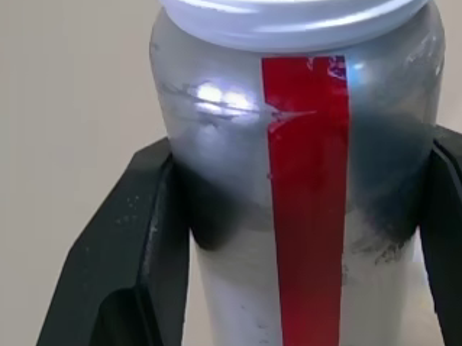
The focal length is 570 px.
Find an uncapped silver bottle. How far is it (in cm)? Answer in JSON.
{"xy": [296, 139], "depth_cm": 8.2}
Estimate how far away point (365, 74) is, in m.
0.079
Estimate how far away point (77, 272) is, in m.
0.080
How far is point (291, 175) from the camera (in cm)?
8.6
